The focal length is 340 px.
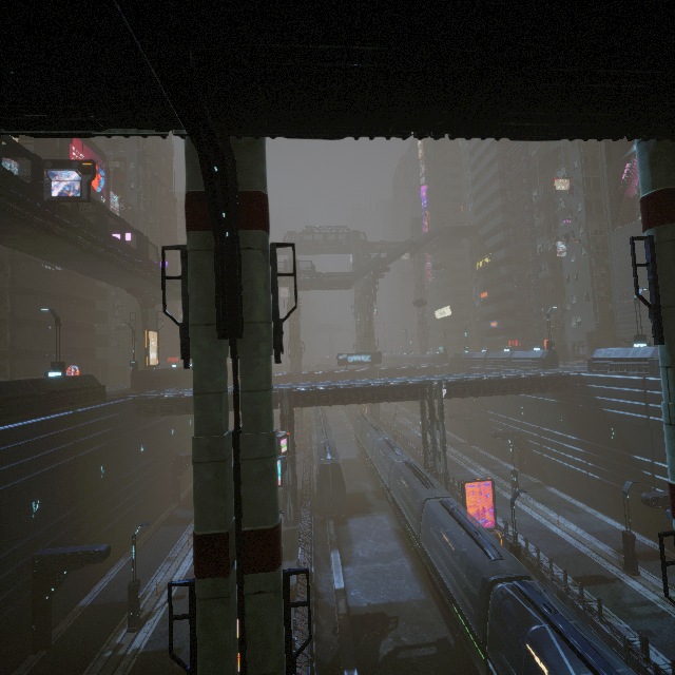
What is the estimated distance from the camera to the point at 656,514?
80.0 ft

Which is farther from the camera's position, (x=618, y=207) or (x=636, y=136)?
(x=618, y=207)

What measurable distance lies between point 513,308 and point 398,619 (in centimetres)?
5036

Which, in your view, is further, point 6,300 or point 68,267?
point 6,300

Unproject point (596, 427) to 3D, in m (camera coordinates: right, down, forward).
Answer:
(22.43, 7.81, 29.23)

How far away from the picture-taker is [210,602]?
28.1ft

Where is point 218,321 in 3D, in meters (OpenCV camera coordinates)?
(-3.10, -0.43, 8.82)

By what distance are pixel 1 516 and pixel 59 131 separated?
61.0 feet

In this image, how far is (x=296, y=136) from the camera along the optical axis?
8.52m

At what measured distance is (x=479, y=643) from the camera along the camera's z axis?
48.1 ft

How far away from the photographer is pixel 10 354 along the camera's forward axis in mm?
29781

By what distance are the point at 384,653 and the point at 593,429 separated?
81.1 feet

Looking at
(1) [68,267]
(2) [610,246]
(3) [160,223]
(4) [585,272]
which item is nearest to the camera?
(1) [68,267]

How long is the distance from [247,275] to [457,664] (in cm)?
2137

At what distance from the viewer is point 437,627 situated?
63.2ft

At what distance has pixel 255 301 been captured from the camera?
912 cm

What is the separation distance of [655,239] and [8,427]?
27.9 meters

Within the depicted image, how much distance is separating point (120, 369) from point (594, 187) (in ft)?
232

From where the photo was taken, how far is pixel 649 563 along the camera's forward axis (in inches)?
873

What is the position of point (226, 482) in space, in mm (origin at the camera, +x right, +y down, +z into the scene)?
(-2898, 3777, 8789)

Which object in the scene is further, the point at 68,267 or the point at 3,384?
the point at 68,267

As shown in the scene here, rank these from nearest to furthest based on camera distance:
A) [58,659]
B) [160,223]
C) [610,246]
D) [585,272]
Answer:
[58,659], [610,246], [585,272], [160,223]

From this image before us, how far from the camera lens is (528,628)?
1439 centimetres
